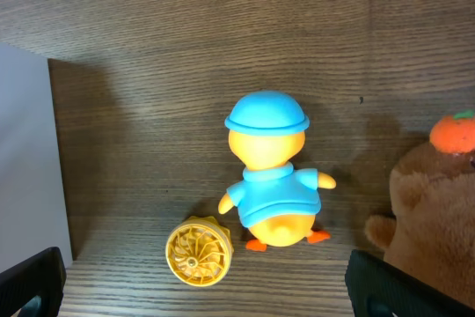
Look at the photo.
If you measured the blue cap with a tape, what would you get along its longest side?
Around 1.8 inches.

